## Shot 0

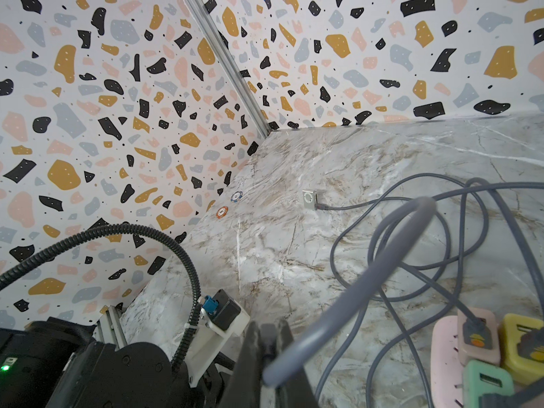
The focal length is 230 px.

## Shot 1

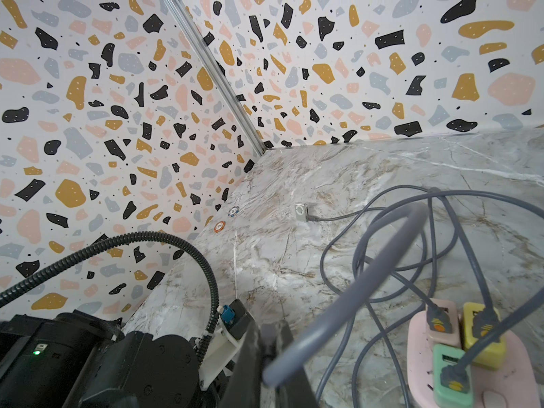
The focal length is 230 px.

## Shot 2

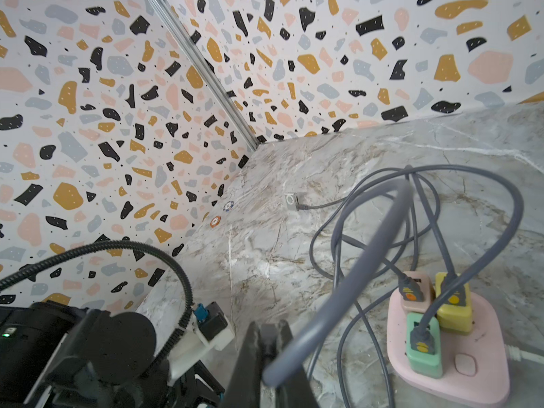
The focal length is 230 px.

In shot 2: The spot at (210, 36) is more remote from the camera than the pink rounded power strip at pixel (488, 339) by 0.461 m.
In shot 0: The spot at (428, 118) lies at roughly 0.520 m from the camera.
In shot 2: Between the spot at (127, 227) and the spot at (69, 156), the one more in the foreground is the spot at (69, 156).
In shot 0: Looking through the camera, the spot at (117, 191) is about 0.607 m away.
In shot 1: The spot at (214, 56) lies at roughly 0.741 m from the camera.
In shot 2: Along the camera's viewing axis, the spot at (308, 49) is 0.561 m out.
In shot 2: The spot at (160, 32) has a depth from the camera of 0.691 m.
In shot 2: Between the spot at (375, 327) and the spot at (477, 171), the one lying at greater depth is the spot at (477, 171).
